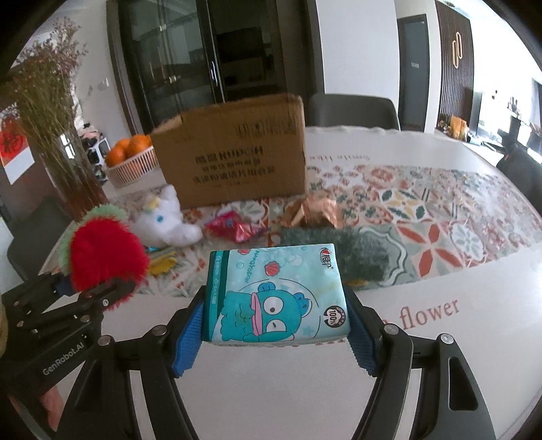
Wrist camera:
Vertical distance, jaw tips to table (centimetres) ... 8.6
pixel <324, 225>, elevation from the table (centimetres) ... 2.1
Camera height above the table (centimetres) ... 20.2
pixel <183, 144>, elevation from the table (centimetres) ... 12.3
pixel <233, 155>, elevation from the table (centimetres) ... 8.9
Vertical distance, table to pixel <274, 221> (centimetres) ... 0.0
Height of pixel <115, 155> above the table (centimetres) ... 10.4
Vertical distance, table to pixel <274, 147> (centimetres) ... 9.4
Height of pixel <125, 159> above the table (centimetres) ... 7.5
